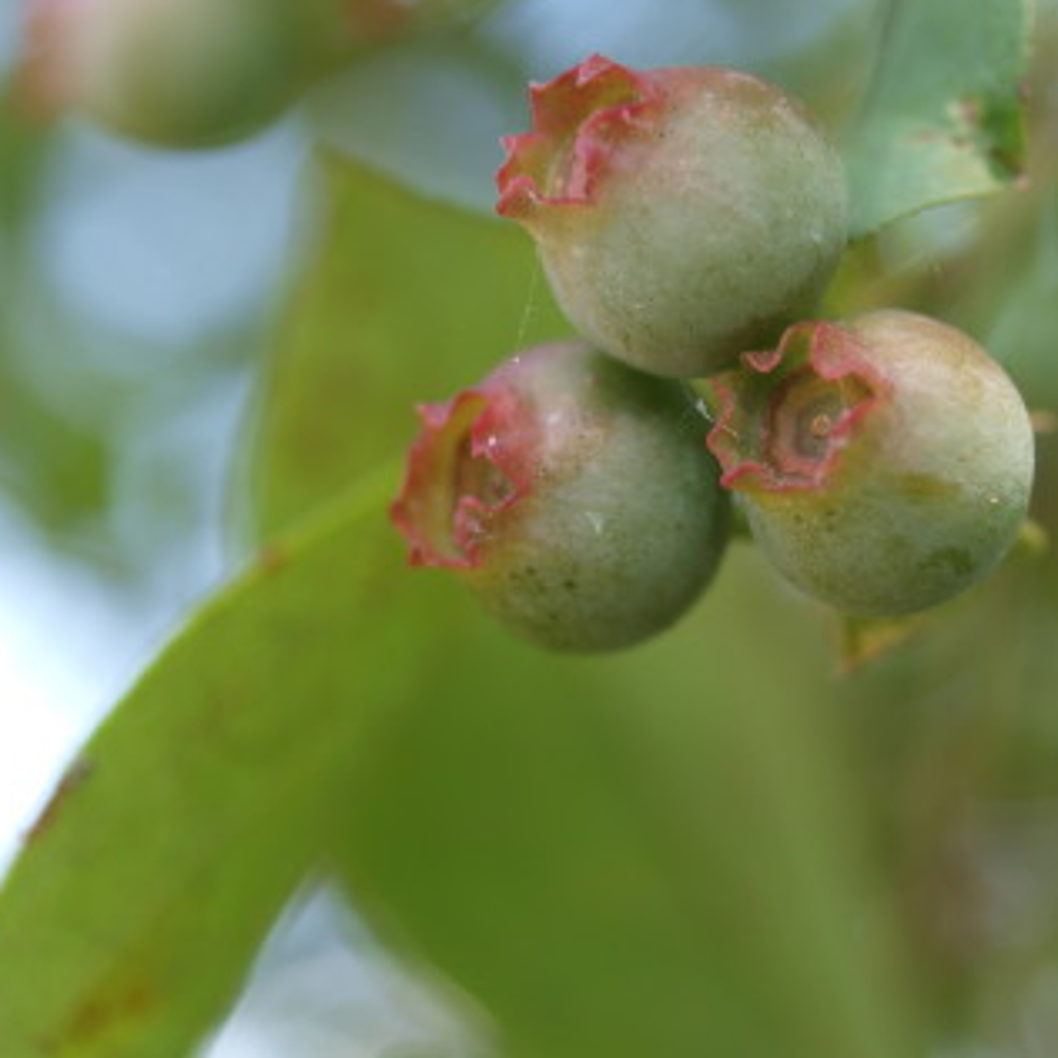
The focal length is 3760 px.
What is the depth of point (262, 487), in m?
0.136
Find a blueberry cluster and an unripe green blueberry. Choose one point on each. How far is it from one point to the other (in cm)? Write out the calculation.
Blueberry cluster: pixel (721, 306), depth ≈ 10.1 cm
Unripe green blueberry: pixel (677, 209), depth ≈ 10.1 cm
Gap in the image plane ≈ 0.3 cm
Depth gap = 10.1 − 10.1 = 0.0 cm
Straight-line distance = √(gap in the image plane² + depth gap²) = √(0.3² + 0.0²) = 0.3 cm
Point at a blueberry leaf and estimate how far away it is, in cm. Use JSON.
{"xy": [945, 71], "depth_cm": 11.1}
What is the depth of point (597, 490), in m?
0.104
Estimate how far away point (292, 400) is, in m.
0.135
